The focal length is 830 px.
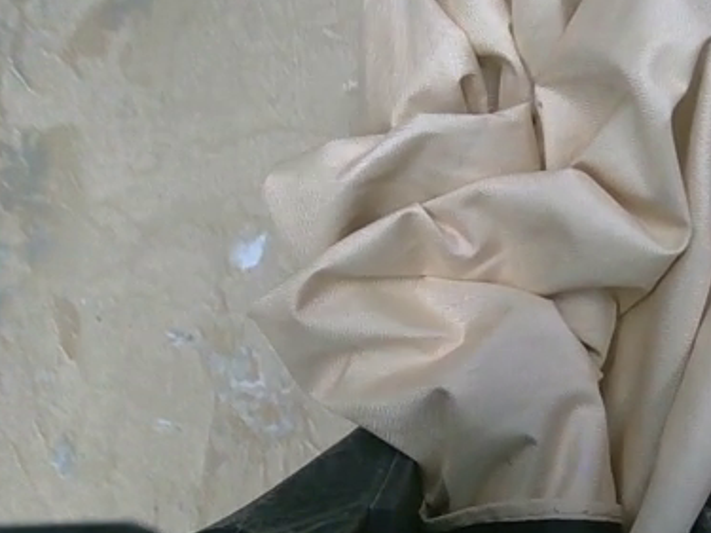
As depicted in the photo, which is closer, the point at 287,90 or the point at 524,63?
the point at 524,63

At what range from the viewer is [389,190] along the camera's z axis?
101 millimetres

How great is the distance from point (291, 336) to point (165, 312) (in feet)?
0.307

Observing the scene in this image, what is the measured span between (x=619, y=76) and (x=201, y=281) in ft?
0.403

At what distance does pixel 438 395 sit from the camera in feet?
0.310

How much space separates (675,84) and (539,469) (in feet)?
0.149

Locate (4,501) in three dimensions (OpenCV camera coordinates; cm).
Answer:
(-8.1, 5.6, 21.9)

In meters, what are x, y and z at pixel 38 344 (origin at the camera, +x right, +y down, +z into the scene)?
(-0.070, 0.018, 0.209)

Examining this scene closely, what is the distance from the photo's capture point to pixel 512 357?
0.303 feet

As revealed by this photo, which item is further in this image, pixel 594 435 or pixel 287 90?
pixel 287 90

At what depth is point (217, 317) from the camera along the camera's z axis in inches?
7.47

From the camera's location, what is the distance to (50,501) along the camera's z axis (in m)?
0.213

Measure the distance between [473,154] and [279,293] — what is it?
0.030 metres

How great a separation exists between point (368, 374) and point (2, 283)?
13.5 centimetres

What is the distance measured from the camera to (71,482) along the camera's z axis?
210 mm

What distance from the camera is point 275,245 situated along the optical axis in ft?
0.597

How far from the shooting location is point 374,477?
0.301ft

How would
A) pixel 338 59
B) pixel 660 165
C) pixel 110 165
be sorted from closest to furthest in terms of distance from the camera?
pixel 660 165
pixel 338 59
pixel 110 165

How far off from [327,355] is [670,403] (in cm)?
4.2

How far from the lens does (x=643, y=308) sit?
0.300 ft

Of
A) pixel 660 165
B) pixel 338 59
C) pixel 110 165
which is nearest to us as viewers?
pixel 660 165

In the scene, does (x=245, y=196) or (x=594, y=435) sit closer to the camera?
(x=594, y=435)

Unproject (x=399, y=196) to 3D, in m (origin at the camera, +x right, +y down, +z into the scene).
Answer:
(0.006, -0.008, 0.102)
